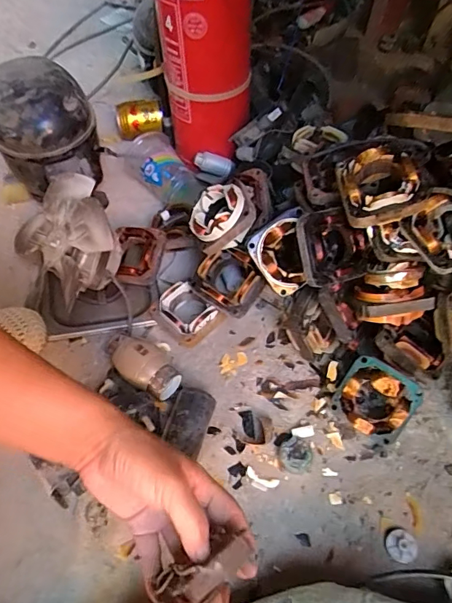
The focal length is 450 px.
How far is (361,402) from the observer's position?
0.537 metres

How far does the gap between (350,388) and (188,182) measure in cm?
39.9

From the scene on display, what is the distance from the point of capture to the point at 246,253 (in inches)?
21.39

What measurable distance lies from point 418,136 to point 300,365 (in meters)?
0.303

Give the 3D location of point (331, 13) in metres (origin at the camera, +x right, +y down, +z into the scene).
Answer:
(0.229, -0.622, 0.965)

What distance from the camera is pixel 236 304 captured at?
0.548 meters

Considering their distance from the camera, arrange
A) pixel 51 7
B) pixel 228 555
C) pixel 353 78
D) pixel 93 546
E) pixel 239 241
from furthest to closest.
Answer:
pixel 51 7 > pixel 353 78 > pixel 239 241 > pixel 93 546 > pixel 228 555

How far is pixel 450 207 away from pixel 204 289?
290mm

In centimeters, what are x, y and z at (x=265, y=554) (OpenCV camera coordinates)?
(4.1, 26.1, 46.0)

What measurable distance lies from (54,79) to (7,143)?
111mm

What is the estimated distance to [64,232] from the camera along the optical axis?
56.5cm

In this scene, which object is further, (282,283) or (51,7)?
(51,7)

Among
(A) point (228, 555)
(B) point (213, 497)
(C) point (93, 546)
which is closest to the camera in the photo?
(A) point (228, 555)

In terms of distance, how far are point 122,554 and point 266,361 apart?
0.267 meters

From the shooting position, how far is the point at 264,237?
509 mm

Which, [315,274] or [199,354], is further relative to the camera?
[199,354]

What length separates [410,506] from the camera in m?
0.480

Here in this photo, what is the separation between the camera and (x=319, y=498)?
487mm

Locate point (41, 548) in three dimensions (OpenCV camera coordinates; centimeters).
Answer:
(-19.3, 25.8, 46.6)

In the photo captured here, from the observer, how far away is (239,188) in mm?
540

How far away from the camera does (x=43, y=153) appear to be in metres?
0.612

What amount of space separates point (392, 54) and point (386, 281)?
1.977 feet

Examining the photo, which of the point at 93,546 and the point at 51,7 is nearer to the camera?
the point at 93,546
